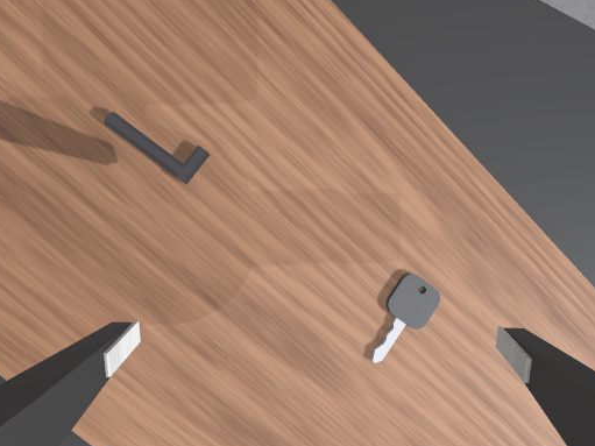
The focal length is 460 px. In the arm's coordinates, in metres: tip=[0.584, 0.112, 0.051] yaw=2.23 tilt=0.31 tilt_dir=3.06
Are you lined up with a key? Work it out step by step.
Key: pixel (408, 310)
Going straight down, the gripper lands at: (282, 295)
Error right in the image ≈ 0.063 m
Error up in the image ≈ -0.007 m
Image right, in the arm's axes = (cos(yaw), sin(yaw)) = (cos(2.23), sin(2.23)) = (-0.612, 0.790)
Image up, in the arm's axes = (-sin(yaw), cos(yaw)) = (-0.790, -0.612)
Move = error right × image right + error up × image up = 0.063 × (-0.612, 0.790) + (-0.007) × (-0.790, -0.612) = (-0.033, 0.054) m
Goal = tip + move = (0.584, 0.112) + (-0.033, 0.054) = (0.551, 0.166) m
Distance to move = √((-0.033)² + 0.054²) = 0.063 m
Lined up (within 0.02 m)? 0.063 ≥ 0.02, so no
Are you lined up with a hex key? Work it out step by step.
Hex key: pixel (156, 150)
Going straight down, the gripper lands at: (282, 295)
Error right in the image ≈ -0.057 m
Error up in the image ≈ 0.065 m
Image right, in the arm's axes = (cos(yaw), sin(yaw)) = (cos(2.23), sin(2.23)) = (-0.612, 0.790)
Image up, in the arm's axes = (-sin(yaw), cos(yaw)) = (-0.790, -0.612)
Move = error right × image right + error up × image up = -0.057 × (-0.612, 0.790) + 0.065 × (-0.790, -0.612) = (-0.016, -0.085) m
Goal = tip + move = (0.584, 0.112) + (-0.016, -0.085) = (0.568, 0.027) m
Distance to move = √((-0.016)² + (-0.085)²) = 0.086 m
Lined up (within 0.02 m)? 0.086 ≥ 0.02, so no
